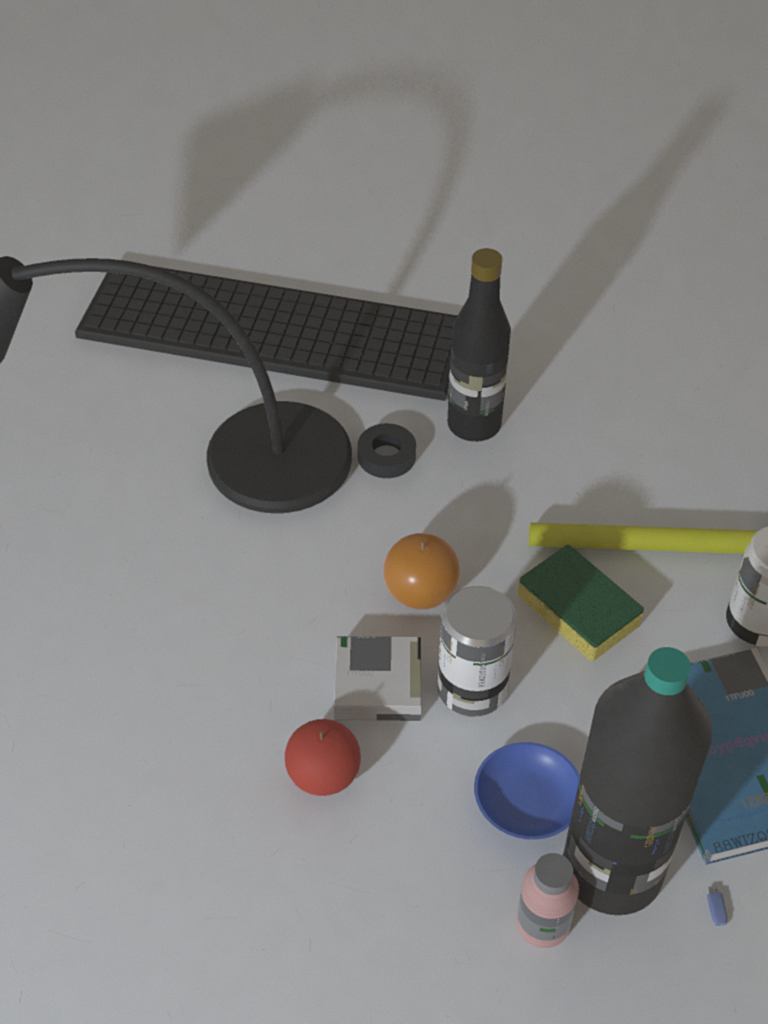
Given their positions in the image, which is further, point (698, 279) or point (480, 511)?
point (698, 279)

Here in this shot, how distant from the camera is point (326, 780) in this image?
125.4cm

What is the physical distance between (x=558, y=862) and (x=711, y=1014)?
0.591 ft

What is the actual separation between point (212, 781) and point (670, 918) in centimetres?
41.6

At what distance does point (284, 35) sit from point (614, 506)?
963mm

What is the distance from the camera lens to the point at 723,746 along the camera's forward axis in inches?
51.49

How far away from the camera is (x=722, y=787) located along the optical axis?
50.44 inches

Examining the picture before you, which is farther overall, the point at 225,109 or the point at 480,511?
the point at 225,109

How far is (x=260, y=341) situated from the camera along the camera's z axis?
1647 mm

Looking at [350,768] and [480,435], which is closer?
[350,768]

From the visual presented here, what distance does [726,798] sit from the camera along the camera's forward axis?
4.180 ft

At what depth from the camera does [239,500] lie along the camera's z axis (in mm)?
1499

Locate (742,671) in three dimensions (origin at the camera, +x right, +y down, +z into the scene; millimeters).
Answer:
(336, 150, 1360)

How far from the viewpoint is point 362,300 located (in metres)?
1.697

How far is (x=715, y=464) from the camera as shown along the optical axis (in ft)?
5.095

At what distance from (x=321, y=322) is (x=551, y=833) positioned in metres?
0.684

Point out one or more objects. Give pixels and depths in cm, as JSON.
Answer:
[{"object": "book", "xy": [732, 757], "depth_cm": 130.1}, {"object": "plug", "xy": [717, 906], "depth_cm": 122.1}]

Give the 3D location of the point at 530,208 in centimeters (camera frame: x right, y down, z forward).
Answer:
(18.5, -38.3, 183.1)
